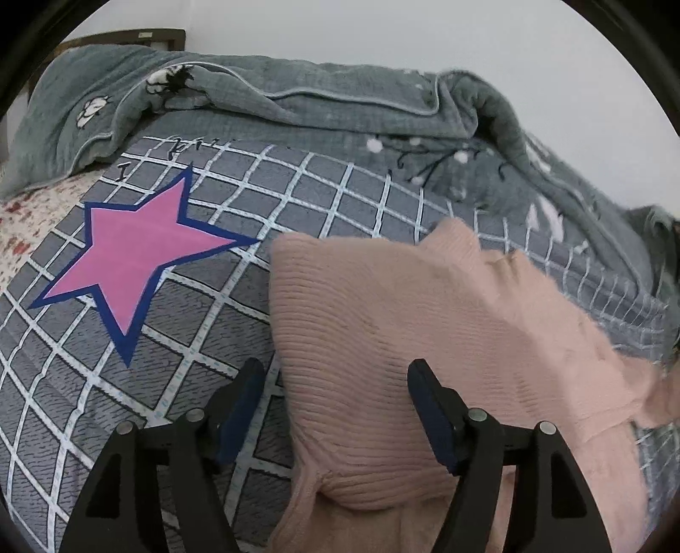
From the camera, how far is the checked blanket at (x=298, y=187)? Tell me briefly.
Approximately 9 inches.
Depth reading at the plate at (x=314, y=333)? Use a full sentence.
I can't answer that: there isn't a plate in the photo.
Is the point at (x=146, y=359) at less than 9 inches from the camera?
yes
What's the distance to the pink sweater at (x=425, y=340) from the camera position? Tell me briefly.
Estimated at 5 inches.
